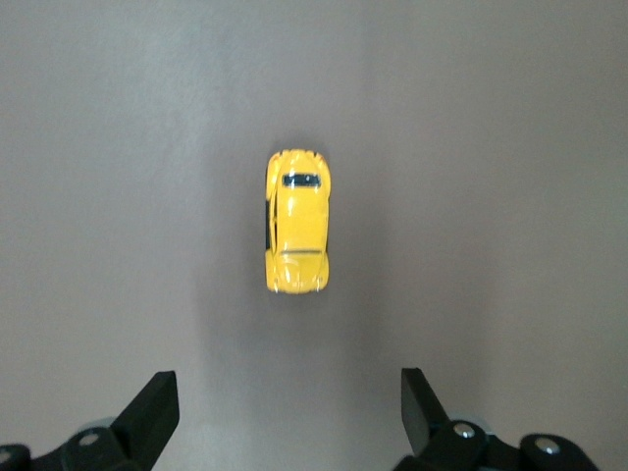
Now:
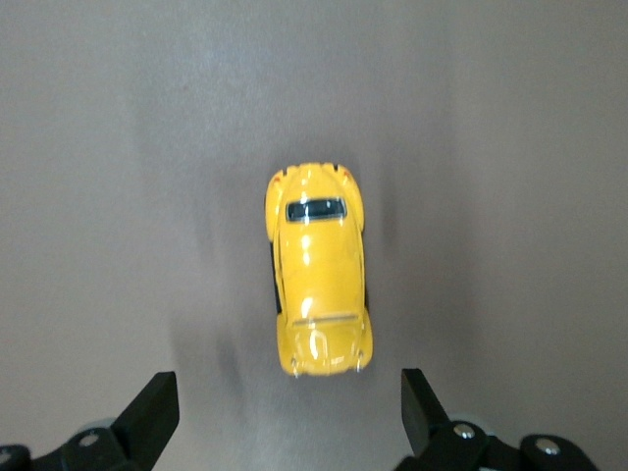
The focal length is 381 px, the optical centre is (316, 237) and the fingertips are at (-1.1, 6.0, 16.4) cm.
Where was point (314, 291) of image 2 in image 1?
[294, 234]
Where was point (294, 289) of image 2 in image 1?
[282, 232]
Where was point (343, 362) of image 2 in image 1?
[308, 285]
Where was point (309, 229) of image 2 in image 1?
[294, 193]
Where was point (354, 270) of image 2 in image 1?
[321, 223]
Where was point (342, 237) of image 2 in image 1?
[316, 201]
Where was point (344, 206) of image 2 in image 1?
[319, 180]
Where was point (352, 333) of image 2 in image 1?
[316, 264]
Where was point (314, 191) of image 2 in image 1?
[299, 168]
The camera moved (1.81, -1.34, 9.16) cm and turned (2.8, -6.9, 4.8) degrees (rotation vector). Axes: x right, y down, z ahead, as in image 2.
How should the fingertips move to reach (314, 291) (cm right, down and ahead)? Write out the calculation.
In image 1: (294, 234)
Lens distortion: small
Without the rotation = (294, 234) rotated by (-2.8, 6.9, -4.8) degrees = (341, 253)
Shift in y = 253 - 291 = -38 px
Pixels from centre = 253 - 237 = 16 px
Depth = (focal length × move down - pixels from centre × move ahead) / shift = (381 × (-1.34) - 16 × 9.16) / (-38) = (-510.54 - 146.56) / (-38) = -657.1 / (-38) = 17.3 cm
Right of the camera = (x - centre x) × depth / focal length = (314 - 316) × 17.3 / 381 = -0.1 cm
Down from the camera = (y - centre y) × depth / focal length = (291 - 237) × 17.3 / 381 = 2.5 cm
From the fingertips = (right, down, depth) - fingertips = (-0.1, 2.5, 17.3) - (-1.1, 6.0, 16.4) = (1.0, -3.5, 0.9) cm
Between the fingers? no
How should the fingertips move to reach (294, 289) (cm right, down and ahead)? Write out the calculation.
In image 1: (282, 232)
Lens distortion: small
Without the rotation = (282, 232) rotated by (-2.8, 6.9, -4.8) degrees = (328, 252)
Shift in y = 252 - 289 = -37 px
Pixels from centre = 252 - 237 = 15 px
Depth = (focal length × move down - pixels from centre × move ahead) / shift = (381 × (-1.34) - 15 × 9.16) / (-37) = (-510.54 - 137.4) / (-37) = -647.94 / (-37) = 17.5 cm
Right of the camera = (x - centre x) × depth / focal length = (294 - 316) × 17.5 / 381 = -1.0 cm
Down from the camera = (y - centre y) × depth / focal length = (289 - 237) × 17.5 / 381 = 2.4 cm
From the fingertips = (right, down, depth) - fingertips = (-1.0, 2.4, 17.5) - (-1.1, 6.0, 16.4) = (0.1, -3.6, 1.1) cm
Between the fingers? no
